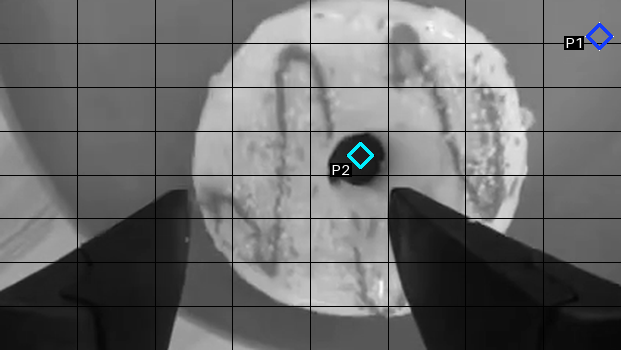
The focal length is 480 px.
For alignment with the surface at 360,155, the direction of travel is right.
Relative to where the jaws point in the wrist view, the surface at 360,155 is 1 centimetre up.
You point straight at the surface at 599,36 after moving 9 centimetres right and 3 centimetres up.
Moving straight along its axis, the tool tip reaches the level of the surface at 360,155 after 1 centimetre.
